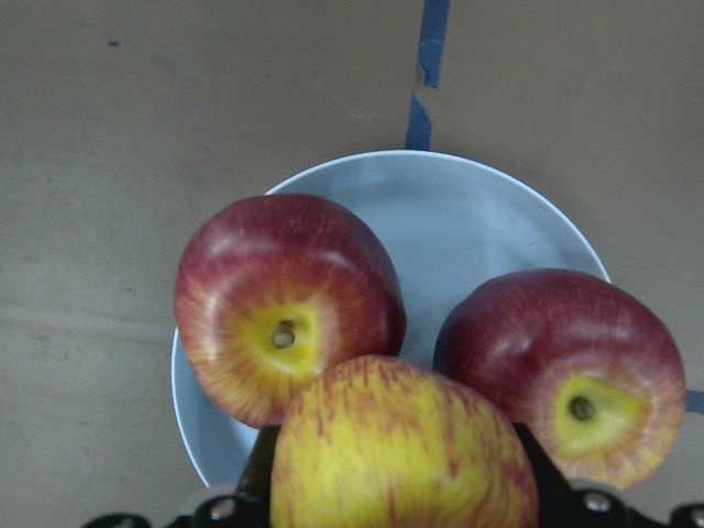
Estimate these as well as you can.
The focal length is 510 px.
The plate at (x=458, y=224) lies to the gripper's right.
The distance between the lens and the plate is 205 millimeters.
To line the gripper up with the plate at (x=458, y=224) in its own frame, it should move 29 millimeters right and 69 millimeters up.
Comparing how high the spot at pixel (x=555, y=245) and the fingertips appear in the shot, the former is higher.
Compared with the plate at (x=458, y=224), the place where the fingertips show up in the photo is lower.
